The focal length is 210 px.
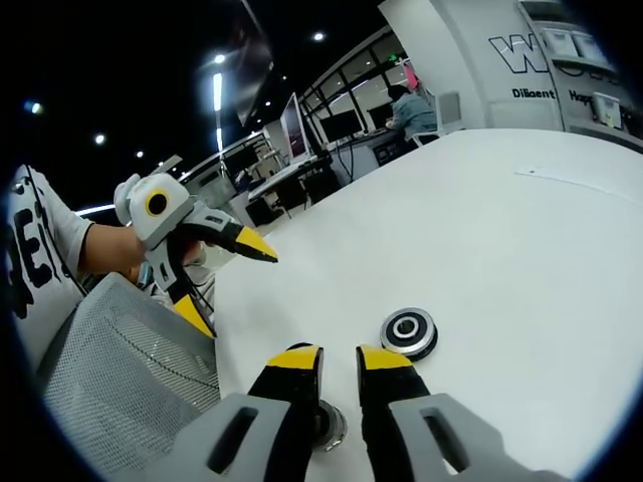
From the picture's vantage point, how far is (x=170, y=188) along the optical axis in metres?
0.169

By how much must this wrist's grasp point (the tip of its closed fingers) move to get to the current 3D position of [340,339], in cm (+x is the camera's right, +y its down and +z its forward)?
(0.4, 2.2, 5.4)

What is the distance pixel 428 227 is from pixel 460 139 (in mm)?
658

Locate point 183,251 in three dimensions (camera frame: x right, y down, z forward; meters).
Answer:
(-0.187, 0.006, 0.222)

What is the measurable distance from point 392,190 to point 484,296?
1.113 ft

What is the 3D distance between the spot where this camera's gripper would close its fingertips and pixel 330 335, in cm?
6.7

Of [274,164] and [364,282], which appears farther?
[274,164]

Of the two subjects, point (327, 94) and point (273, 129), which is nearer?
point (327, 94)

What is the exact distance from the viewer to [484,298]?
14.2 centimetres

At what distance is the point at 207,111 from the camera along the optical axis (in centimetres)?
281.4

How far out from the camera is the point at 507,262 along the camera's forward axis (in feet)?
0.508

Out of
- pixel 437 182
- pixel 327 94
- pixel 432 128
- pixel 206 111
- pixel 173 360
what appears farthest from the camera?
pixel 327 94

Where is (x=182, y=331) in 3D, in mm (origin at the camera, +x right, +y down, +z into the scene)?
(-211, 120, 230)

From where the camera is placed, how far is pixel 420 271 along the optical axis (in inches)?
8.16

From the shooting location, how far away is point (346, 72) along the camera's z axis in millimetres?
3048

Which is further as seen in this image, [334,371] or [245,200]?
[245,200]

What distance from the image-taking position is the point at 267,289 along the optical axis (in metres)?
0.308

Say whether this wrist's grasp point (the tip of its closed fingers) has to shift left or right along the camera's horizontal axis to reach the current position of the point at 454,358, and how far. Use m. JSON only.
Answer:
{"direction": "right", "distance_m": 0.083}

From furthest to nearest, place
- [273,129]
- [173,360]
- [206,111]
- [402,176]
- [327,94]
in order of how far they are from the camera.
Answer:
[273,129] → [327,94] → [206,111] → [402,176] → [173,360]

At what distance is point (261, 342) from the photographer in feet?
0.707

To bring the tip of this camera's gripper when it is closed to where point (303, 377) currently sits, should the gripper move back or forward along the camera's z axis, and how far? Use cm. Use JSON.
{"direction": "back", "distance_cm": 4.7}

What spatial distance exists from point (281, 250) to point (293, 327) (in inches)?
8.48

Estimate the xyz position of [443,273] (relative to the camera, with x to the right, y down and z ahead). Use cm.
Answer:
(11.1, 2.6, 19.0)

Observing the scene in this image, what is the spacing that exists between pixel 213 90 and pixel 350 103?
2541 millimetres

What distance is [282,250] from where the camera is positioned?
16.05 inches

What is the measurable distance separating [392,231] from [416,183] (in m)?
0.192

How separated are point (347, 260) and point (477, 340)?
0.194 metres
